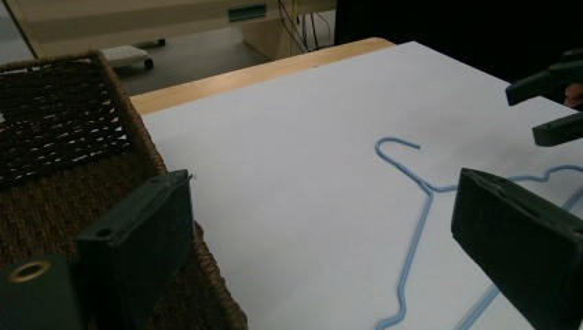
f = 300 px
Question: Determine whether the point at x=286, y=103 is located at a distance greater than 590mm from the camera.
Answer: no

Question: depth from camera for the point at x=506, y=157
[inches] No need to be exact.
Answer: approx. 15in

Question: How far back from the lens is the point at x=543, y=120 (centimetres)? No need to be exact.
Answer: approx. 46cm

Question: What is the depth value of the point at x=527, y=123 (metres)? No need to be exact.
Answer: approx. 0.45m

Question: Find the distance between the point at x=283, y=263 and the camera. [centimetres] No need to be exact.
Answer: approx. 26cm

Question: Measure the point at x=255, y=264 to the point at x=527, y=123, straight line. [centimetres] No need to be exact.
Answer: approx. 46cm

